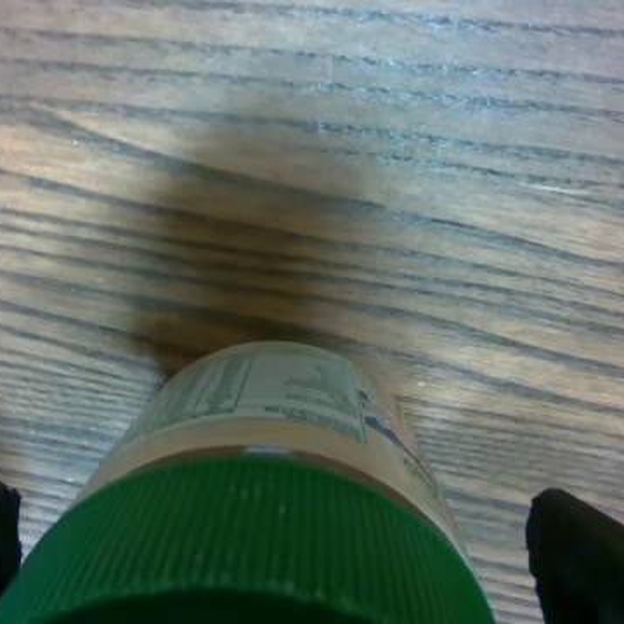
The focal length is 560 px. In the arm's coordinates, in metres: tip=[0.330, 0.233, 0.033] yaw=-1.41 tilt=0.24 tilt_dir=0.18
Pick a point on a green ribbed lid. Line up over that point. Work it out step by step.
Green ribbed lid: at (245, 538)
Where the gripper would land: (289, 424)
Offset right in the image ≈ -0.004 m
Offset up in the image ≈ 0.019 m, after correcting for the viewing angle (in raw pixels, the point is below the landing spot)
Image right, in the arm's axes = (cos(yaw), sin(yaw)) = (cos(-1.41), sin(-1.41)) = (0.160, -0.987)
Image up, in the arm's axes = (-sin(yaw), cos(yaw)) = (0.987, 0.160)
Move = offset right × image right + offset up × image up = -0.004 × (0.160, -0.987) + 0.019 × (0.987, 0.160) = (0.018, 0.007) m
Goal = tip + move = (0.330, 0.233) + (0.018, 0.007) = (0.348, 0.240) m
Length of the move = √(0.018² + 0.007²) = 0.019 m
Lined up before moving (within 0.02 m)? 0.019 < 0.02, so yes
